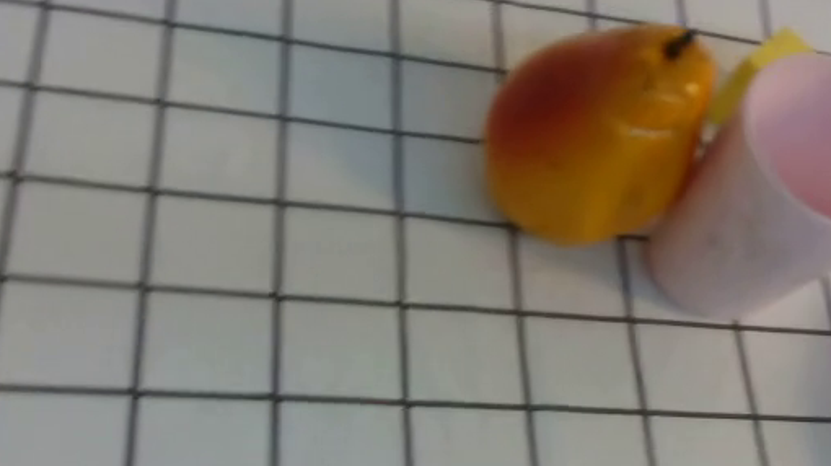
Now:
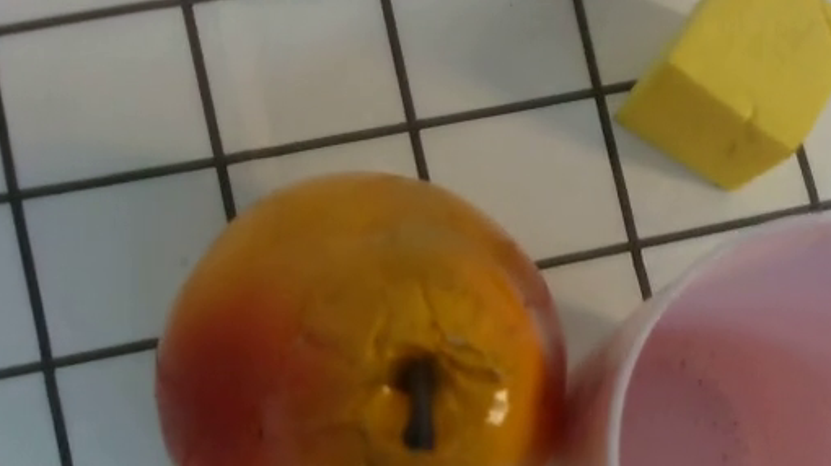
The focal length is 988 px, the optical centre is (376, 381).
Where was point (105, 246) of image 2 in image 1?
[434, 89]
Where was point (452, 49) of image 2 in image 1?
hidden
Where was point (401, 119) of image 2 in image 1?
hidden
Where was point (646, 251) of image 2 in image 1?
hidden
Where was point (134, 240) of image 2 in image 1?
[451, 91]
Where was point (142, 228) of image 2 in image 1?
[456, 87]
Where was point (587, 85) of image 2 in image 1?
hidden
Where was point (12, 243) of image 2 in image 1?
[386, 73]
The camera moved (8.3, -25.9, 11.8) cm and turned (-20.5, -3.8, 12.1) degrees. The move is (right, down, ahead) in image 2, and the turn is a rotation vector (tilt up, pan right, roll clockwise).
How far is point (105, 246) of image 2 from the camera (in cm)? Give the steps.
In image 1: (434, 89)
Lens distortion: small
Without the rotation = (434, 89) rotated by (20.5, 3.8, -12.1) degrees = (400, -378)
Parallax in y = -378 − 246 = -624 px
Pixels from centre = -378 − 381 = -759 px
Depth = (focal length × move down − pixels from centre × move ahead) / parallax = (988 × (-25.9) − (-759) × 11.8) / (-624) = (-25589.2 − (-8956.2)) / (-624) = -16633 / (-624) = 26.7 cm
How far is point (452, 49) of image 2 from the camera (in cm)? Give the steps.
In image 1: hidden, so can't triangulate
Estimated depth ≈ 28.2 cm
